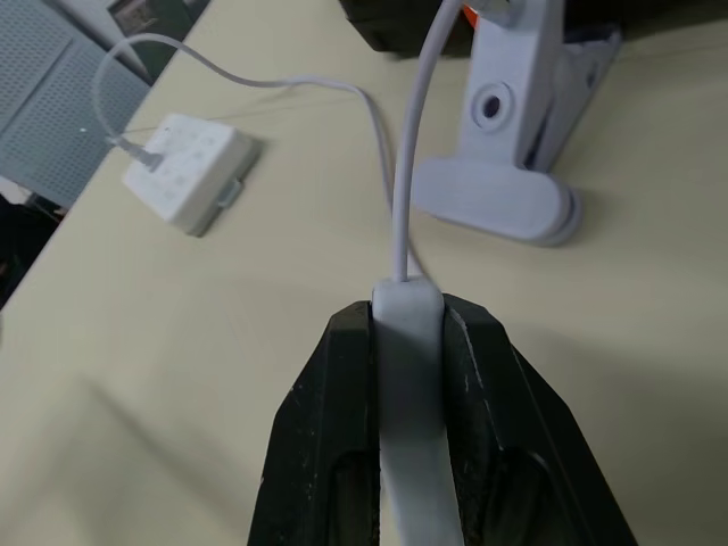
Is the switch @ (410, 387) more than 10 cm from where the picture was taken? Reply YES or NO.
NO
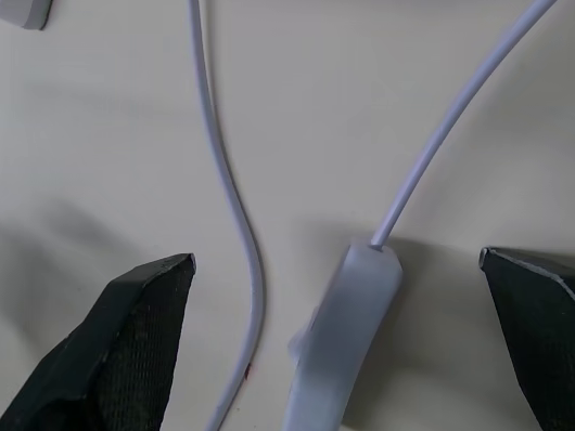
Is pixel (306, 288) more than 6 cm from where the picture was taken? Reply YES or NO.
YES
